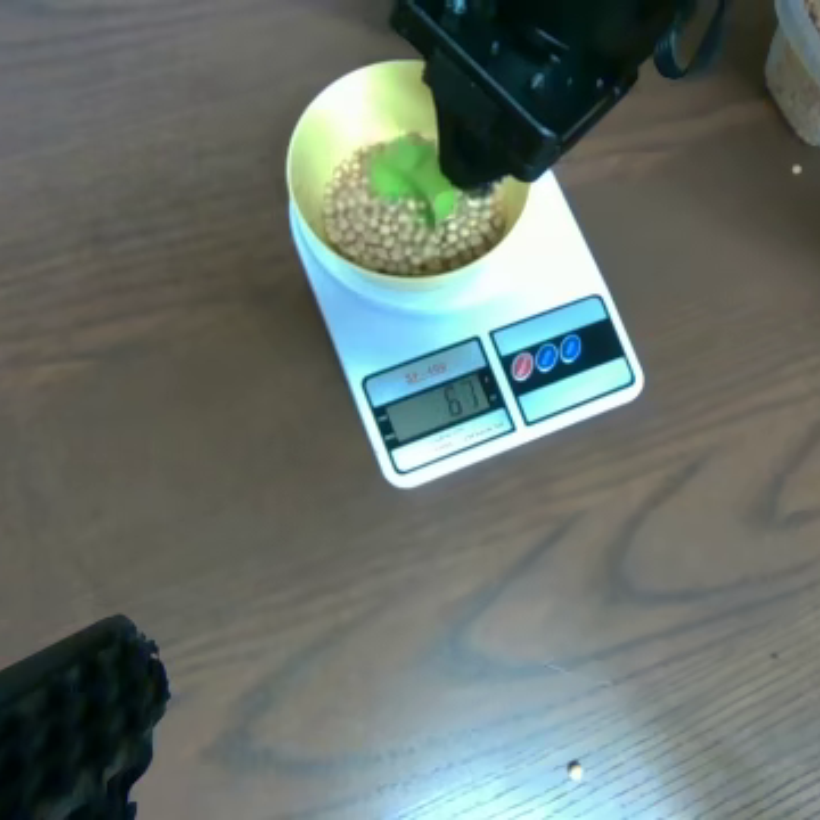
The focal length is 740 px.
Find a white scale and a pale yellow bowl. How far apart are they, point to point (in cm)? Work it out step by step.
White scale: pixel (486, 363), depth ≈ 39.9 cm
Pale yellow bowl: pixel (367, 110), depth ≈ 38.2 cm
Difference across the image ≈ 14.3 cm
Depth difference = 39.9 − 38.2 = 1.7 cm
Total distance = √(difference across the image² + depth difference²) = √(14.3² + 1.7²) = 14.4 cm
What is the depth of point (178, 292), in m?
0.411
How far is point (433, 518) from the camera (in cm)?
39.4
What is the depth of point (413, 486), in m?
0.393
